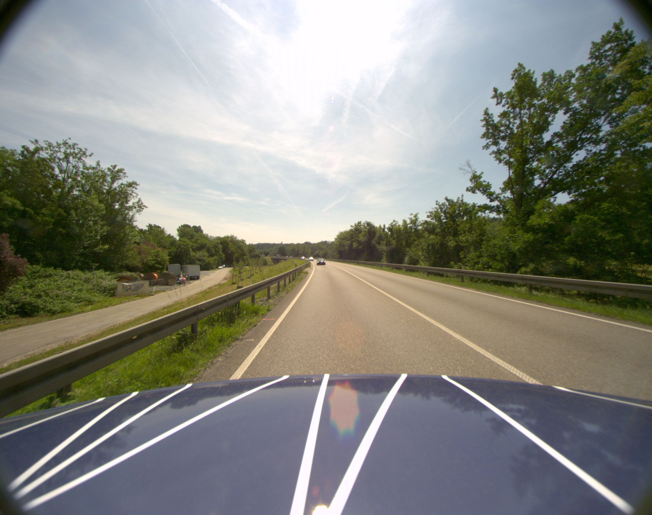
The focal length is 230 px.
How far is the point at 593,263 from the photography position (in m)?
10.5

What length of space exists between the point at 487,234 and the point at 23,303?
36.1m

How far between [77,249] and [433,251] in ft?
145

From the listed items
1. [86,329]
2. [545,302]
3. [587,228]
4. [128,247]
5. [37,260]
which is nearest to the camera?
[545,302]

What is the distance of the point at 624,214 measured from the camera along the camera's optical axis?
33.9 feet

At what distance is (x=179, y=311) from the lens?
19800 millimetres

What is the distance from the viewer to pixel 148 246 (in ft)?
176

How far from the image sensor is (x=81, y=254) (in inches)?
1371

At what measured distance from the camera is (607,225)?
28.0ft

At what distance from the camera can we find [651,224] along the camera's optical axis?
9.95 m

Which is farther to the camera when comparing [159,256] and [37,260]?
[159,256]

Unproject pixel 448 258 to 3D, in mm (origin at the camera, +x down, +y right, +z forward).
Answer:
(-174, 11158, 21033)

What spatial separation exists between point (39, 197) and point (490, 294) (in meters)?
46.6

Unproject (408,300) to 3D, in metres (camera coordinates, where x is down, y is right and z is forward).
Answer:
(1.51, 3.02, 8.57)

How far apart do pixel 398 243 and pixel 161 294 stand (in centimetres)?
3159

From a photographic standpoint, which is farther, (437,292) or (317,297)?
(437,292)

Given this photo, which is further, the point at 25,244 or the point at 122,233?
the point at 122,233

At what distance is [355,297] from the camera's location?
9.20m

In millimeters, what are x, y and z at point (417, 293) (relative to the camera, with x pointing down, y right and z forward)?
(1463, 3899, 9918)

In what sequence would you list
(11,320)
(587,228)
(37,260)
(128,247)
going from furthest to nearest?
(128,247) → (37,260) → (11,320) → (587,228)

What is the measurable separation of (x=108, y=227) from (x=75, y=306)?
21.0m

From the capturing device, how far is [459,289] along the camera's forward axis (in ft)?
35.4

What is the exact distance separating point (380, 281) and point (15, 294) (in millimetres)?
28711
